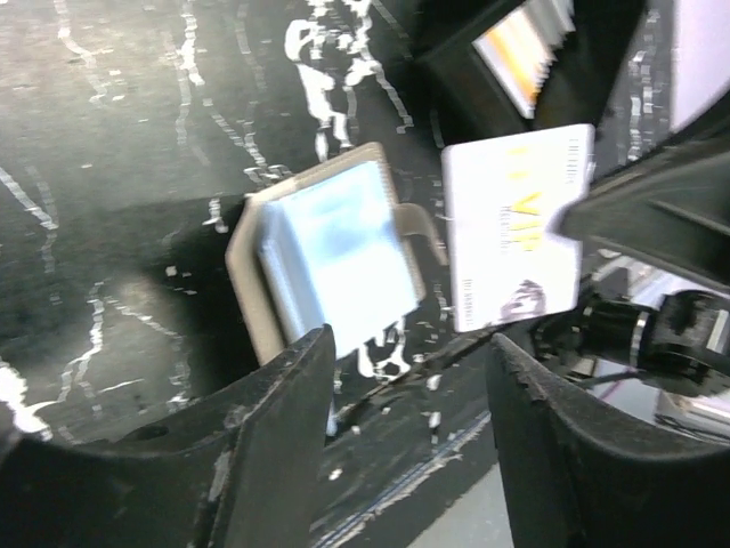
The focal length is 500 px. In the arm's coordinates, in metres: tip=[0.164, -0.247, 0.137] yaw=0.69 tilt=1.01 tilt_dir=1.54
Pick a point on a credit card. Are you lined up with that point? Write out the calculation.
Credit card: at (514, 176)
Where the gripper would land if lowered vertically: (220, 281)
Offset right in the picture ≈ 0.056 m
Offset up in the picture ≈ 0.048 m
Picture right, in the arm's axes = (cos(yaw), sin(yaw)) = (cos(0.69), sin(0.69)) = (0.771, 0.637)
Picture up, in the arm's axes = (-sin(yaw), cos(yaw)) = (-0.637, 0.771)
Move = offset right · picture right + offset up · picture up = 0.056 · (0.771, 0.637) + 0.048 · (-0.637, 0.771) = (0.013, 0.073) m
New position = tip + move = (0.164, -0.247) + (0.013, 0.073) = (0.177, -0.174) m
Length of the move = √(0.013² + 0.073²) = 0.074 m
Lined up (within 0.02 m)? 0.074 ≥ 0.02, so no
